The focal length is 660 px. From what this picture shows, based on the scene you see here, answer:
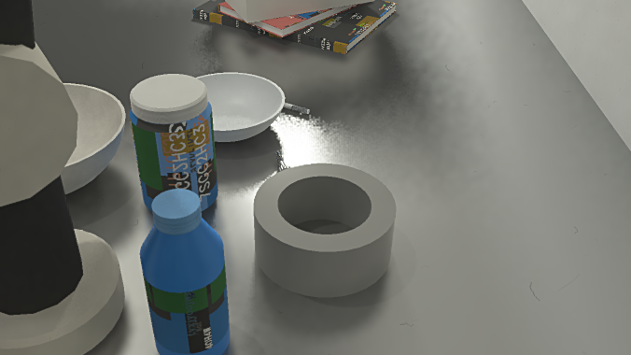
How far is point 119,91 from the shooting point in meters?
0.775

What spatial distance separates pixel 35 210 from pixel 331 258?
210mm

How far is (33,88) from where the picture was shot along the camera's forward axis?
347 millimetres

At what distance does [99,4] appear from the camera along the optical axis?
0.998m

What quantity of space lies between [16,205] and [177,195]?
0.324 feet

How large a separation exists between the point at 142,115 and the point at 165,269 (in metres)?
0.169

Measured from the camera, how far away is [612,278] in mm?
540

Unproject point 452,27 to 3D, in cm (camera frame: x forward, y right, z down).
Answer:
(94.4, 19.4, -21.3)

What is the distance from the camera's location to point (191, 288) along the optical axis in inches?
16.17

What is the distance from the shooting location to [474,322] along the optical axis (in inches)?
19.58

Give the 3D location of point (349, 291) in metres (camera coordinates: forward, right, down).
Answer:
(0.514, 0.026, 0.089)

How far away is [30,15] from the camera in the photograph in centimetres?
36.2

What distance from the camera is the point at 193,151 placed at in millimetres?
546

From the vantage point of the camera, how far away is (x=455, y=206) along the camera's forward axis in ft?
2.002

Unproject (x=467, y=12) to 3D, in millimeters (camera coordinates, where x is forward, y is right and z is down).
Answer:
(990, 225, -245)
